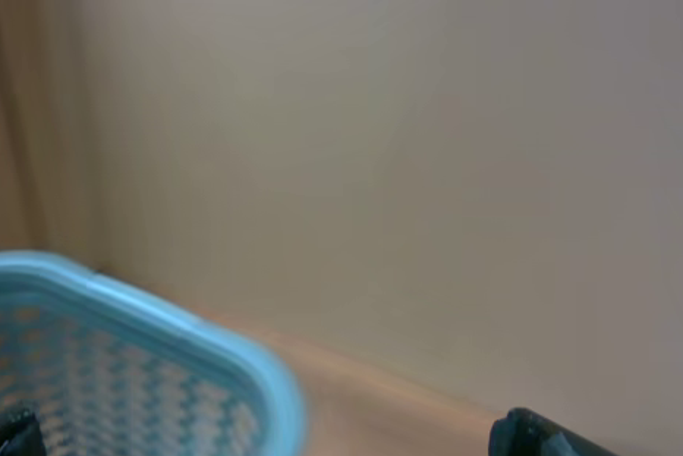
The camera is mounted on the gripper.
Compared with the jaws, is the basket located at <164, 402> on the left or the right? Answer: left
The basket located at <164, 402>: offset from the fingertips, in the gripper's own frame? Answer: 0.089 m to the left, 0.196 m down, 0.225 m forward
